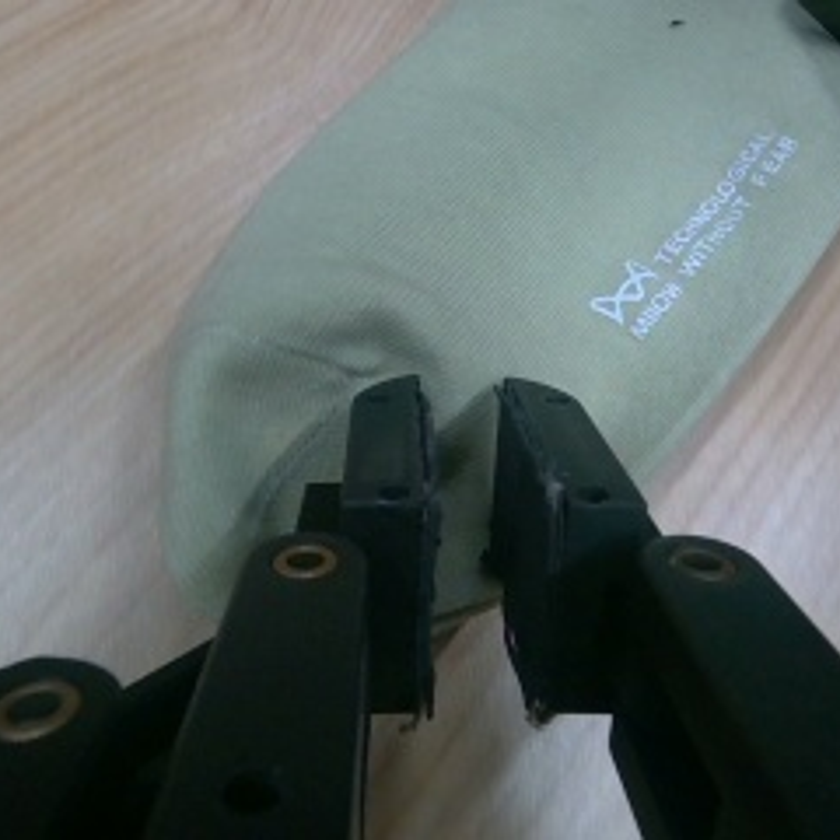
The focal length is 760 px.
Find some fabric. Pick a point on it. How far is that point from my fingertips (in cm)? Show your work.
Where the fingertips would meet: at (457, 463), depth ~ 11.2 cm
Fabric: at (554, 215), depth ~ 11.0 cm
Forward = object depth - fingertip depth = 11.0 - 11.2 = -0.2 cm
Right of the fingertips ~ 1.4 cm
Down from the fingertips ~ -3.6 cm
Straight-line distance = sqrt(forward**2 + right**2 + down**2) = sqrt((-0.2)**2 + 1.4**2 + (-3.6)**2) = 3.9 cm
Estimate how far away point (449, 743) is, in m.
0.10
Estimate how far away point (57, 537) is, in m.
0.11
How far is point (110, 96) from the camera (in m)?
0.13
